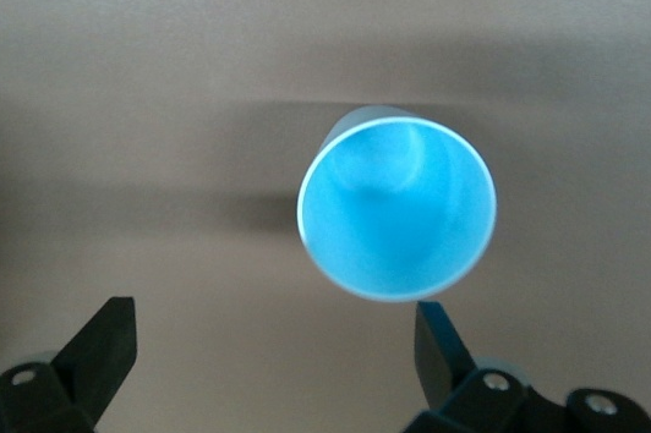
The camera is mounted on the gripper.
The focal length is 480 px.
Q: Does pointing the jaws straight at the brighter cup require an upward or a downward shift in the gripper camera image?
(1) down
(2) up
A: 2
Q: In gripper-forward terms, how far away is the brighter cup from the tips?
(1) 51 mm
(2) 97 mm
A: 2
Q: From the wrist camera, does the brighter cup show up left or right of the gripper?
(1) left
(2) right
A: 2
